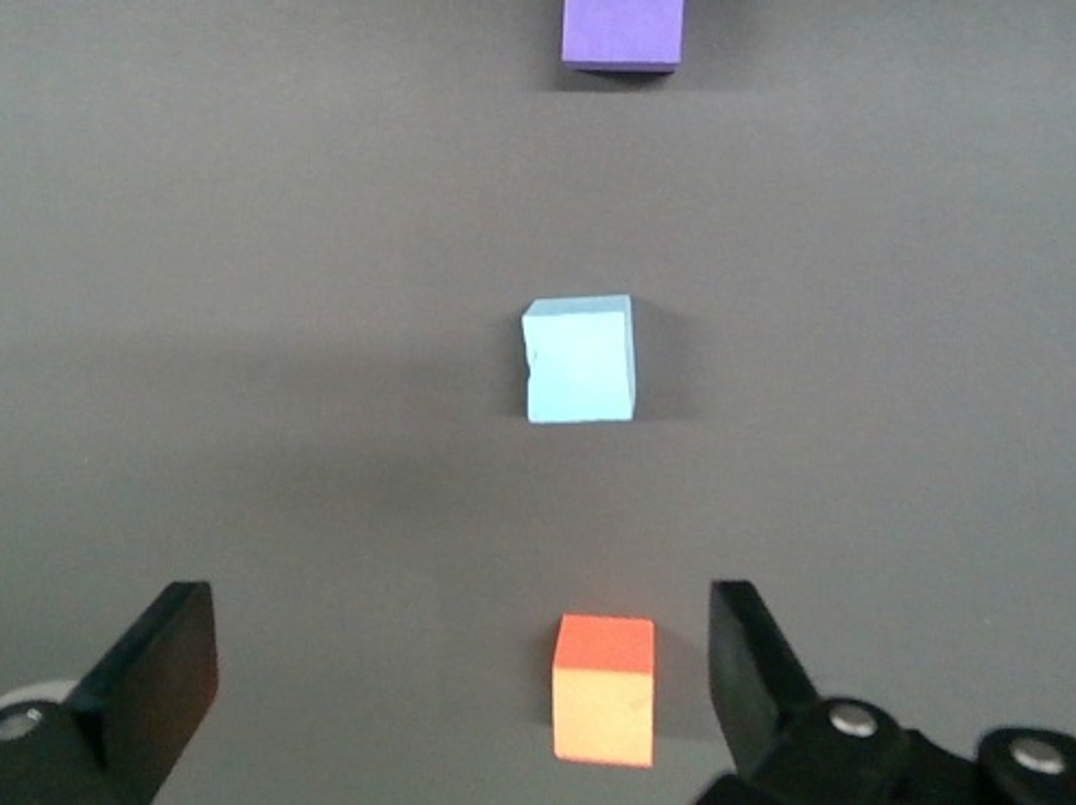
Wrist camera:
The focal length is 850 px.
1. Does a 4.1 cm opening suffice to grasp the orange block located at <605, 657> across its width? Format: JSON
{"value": false}
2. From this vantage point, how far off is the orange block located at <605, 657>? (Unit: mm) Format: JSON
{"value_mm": 528}
